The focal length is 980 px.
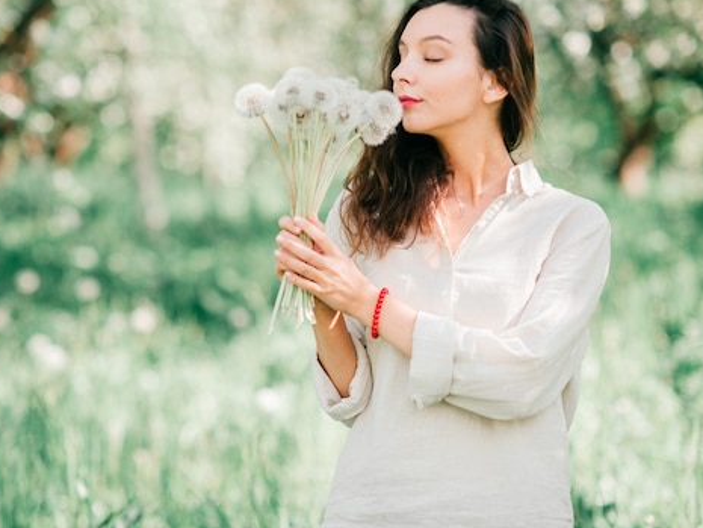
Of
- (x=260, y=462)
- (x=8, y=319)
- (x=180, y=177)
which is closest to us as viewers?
(x=260, y=462)

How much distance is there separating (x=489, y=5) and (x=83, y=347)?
356 cm

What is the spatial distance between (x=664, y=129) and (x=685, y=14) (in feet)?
39.5

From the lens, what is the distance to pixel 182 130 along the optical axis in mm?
10579

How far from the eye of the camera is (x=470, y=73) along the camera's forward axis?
2.07 metres

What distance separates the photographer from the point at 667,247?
7244mm

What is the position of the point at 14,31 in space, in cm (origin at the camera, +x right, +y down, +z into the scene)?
(-227, -157, 652)

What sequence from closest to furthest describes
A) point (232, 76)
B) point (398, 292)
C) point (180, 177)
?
point (398, 292) → point (232, 76) → point (180, 177)

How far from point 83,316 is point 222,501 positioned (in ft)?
9.35

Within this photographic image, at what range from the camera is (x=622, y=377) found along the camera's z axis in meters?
4.35

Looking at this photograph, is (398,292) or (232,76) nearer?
(398,292)

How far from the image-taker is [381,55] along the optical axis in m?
2.36

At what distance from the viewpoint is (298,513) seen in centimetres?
325

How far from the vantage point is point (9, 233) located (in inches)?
330

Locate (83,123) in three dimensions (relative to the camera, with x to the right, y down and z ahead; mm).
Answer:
(-3636, -1911, 13192)

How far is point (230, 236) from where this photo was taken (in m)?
9.72

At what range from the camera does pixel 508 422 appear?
1.97m

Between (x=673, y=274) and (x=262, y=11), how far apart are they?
3.67 meters

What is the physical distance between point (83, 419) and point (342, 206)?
2069 mm

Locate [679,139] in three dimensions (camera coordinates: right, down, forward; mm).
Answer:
(6510, -2464, 19840)

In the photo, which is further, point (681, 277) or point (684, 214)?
point (684, 214)

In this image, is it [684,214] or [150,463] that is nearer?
[150,463]

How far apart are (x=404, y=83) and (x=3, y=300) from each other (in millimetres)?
4800
